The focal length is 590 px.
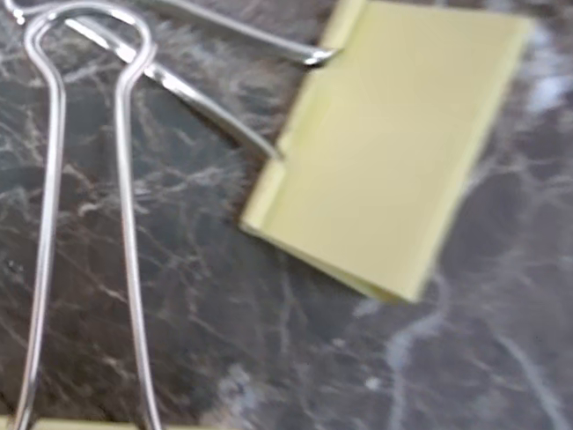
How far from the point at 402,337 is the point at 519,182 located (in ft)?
0.13

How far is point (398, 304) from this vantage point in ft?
0.46

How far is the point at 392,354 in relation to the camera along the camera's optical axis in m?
0.14

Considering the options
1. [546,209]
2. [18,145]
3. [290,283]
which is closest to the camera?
[18,145]

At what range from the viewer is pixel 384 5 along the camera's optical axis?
0.13 meters

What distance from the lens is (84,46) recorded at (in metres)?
0.12

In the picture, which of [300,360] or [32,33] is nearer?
[32,33]

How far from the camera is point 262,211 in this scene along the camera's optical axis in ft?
0.41

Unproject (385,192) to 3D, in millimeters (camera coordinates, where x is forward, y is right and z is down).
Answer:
(122, 16, -4)

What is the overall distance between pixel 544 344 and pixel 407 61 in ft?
0.21

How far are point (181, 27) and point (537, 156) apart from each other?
0.08m

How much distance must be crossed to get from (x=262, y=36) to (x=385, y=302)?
5.7 centimetres

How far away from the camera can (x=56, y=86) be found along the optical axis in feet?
0.37

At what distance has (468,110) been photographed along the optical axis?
12.1cm

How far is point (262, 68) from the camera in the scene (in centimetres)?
12.9

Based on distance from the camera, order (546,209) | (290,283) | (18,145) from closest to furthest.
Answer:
1. (18,145)
2. (290,283)
3. (546,209)

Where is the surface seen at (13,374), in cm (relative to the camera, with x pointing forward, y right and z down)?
(11.0, -5.3, 3.0)

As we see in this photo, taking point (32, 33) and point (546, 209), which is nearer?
point (32, 33)

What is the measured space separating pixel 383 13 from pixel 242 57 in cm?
2.8

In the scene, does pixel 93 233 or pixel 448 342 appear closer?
pixel 93 233

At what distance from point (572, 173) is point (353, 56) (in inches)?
2.15

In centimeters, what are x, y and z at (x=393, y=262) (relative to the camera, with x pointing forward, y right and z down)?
(11.9, 1.7, 0.7)

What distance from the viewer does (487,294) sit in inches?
5.77
